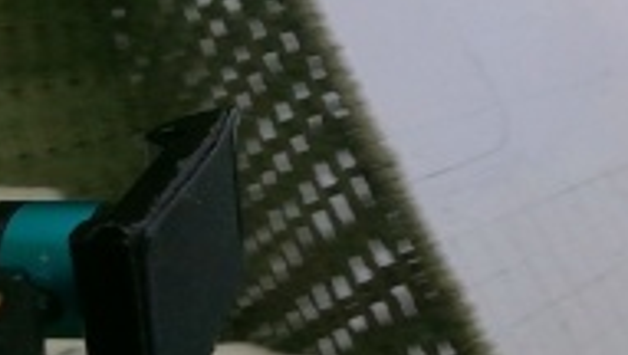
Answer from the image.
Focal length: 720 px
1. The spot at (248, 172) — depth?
22.3 cm.
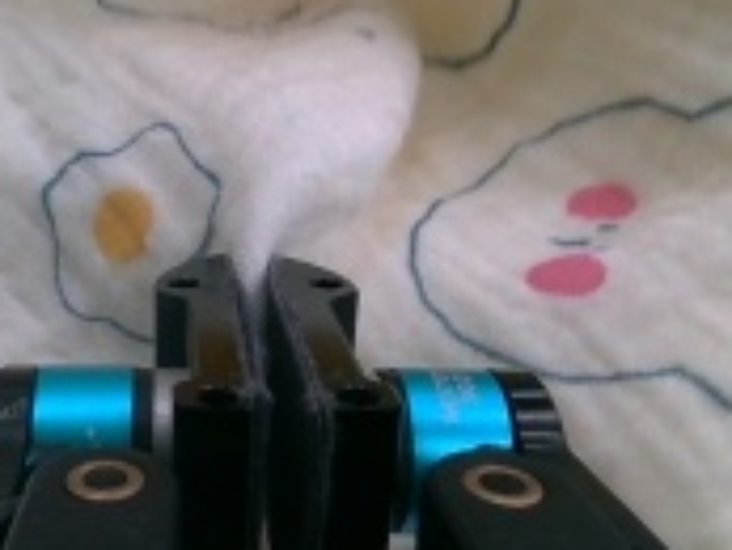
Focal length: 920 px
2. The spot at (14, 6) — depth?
13.2 cm.
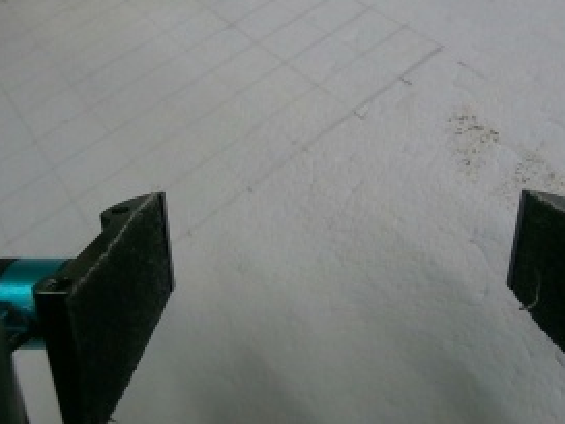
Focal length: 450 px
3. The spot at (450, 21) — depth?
17.9 cm.
